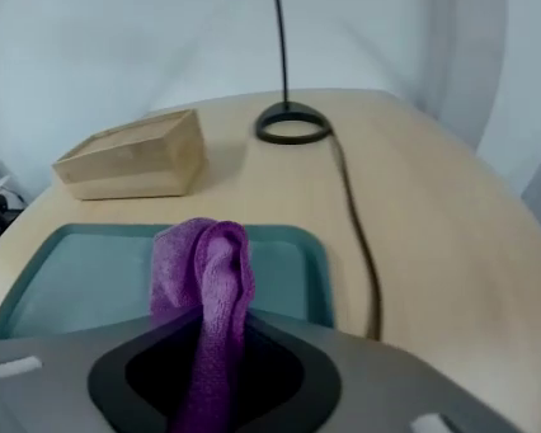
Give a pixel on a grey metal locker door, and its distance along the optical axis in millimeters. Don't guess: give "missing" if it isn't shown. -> missing
Find a purple cloth. Give the pixel, then the depth in millimeters. Don't guess: give "missing" if it isn't shown. -> [203, 269], 96 millimetres
